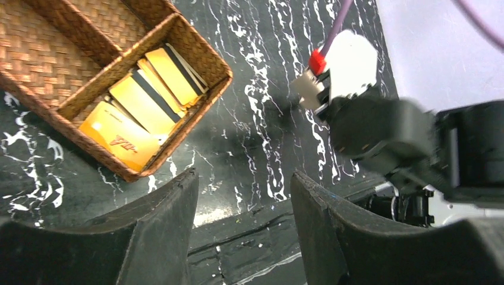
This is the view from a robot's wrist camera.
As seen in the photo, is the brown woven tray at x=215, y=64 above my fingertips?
Yes.

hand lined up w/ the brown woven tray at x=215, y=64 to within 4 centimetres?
No

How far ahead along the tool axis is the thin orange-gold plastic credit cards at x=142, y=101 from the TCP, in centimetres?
Along where the gripper points, the separation between its tips and the thin orange-gold plastic credit cards at x=142, y=101 is 18 centimetres.

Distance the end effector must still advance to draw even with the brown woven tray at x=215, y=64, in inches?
For the fingertips to be even with the brown woven tray at x=215, y=64, the arm must advance 9 inches.

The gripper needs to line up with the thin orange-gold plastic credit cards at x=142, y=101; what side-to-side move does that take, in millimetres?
Lining my fingers up with the thin orange-gold plastic credit cards at x=142, y=101 takes a sideways move of 138 millimetres to the left.

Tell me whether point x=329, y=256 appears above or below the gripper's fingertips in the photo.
In the photo, point x=329, y=256 is below the gripper's fingertips.

